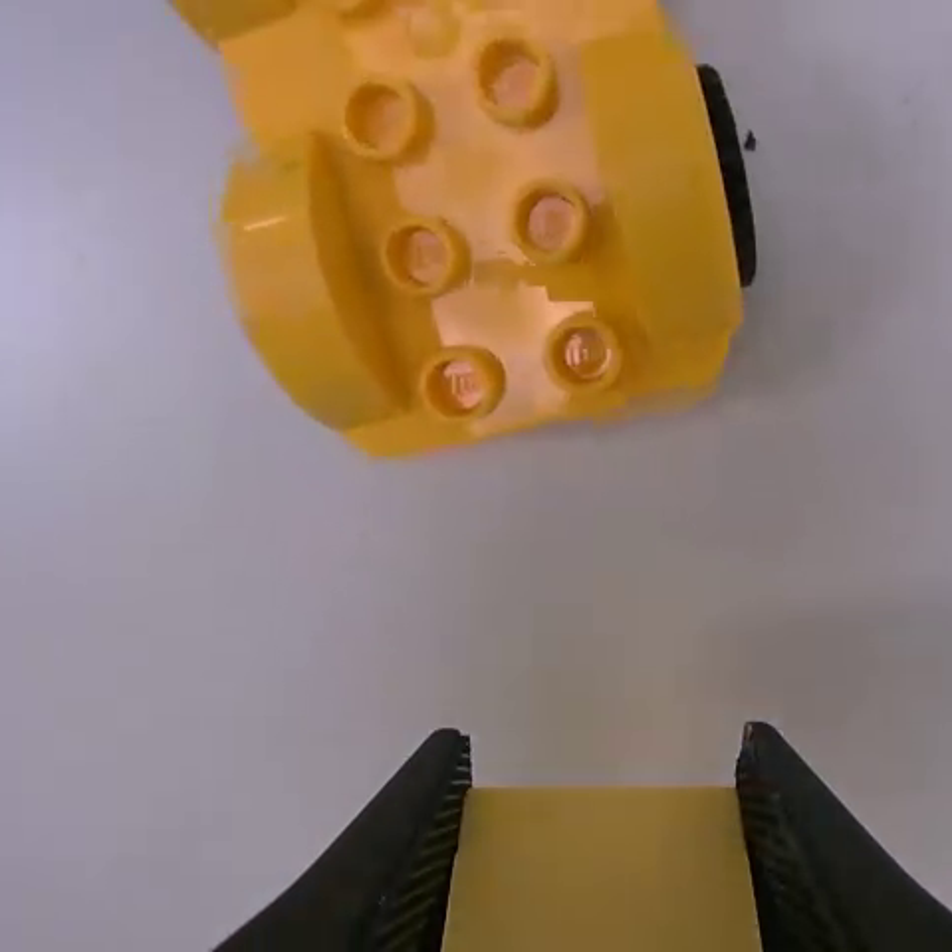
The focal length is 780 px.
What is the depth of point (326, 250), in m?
0.09
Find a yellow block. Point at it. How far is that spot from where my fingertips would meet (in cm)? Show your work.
Where the fingertips would meet: pixel (601, 770), depth ≈ 9.5 cm
Yellow block: pixel (603, 873), depth ≈ 8.2 cm
Ahead = object depth - fingertip depth = 8.2 - 9.5 = -1.3 cm
Right of the fingertips ≈ 0.0 cm
Down from the fingertips ≈ 0.6 cm
Straight-line distance = √(ahead² + right² + down²) = √((-1.3)² + 0.0² + 0.6²) = 1.4 cm
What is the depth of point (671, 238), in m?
0.08
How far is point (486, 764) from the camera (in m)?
0.13
